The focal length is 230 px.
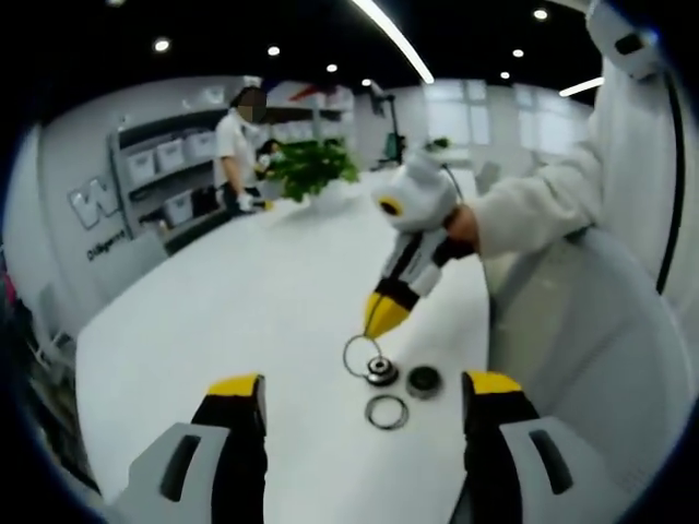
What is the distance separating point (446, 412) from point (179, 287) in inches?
28.82

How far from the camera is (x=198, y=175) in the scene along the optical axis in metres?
2.065

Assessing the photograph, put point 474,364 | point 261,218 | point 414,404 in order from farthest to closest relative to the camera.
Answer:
point 261,218, point 474,364, point 414,404

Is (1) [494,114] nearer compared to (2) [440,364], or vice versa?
(2) [440,364]

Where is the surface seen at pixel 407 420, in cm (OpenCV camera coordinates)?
(5.5, 16.7, 21.0)

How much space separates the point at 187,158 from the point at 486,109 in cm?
512.4

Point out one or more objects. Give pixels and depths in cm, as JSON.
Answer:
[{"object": "standing person", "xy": [236, 149], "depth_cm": 112.6}]

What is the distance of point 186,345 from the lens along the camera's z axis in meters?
0.342

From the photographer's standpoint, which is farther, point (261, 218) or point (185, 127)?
point (185, 127)

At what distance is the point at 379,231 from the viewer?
2.189 ft

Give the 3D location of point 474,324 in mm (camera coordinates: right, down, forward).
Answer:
(178, 86, 315)

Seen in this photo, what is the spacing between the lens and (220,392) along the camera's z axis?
82 mm

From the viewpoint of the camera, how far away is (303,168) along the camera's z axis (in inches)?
30.64

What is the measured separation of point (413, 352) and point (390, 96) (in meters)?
2.275

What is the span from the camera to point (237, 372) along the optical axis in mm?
290

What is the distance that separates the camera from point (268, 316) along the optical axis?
0.401 m

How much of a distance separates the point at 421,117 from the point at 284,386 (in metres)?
5.334

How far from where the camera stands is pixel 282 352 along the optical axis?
323mm
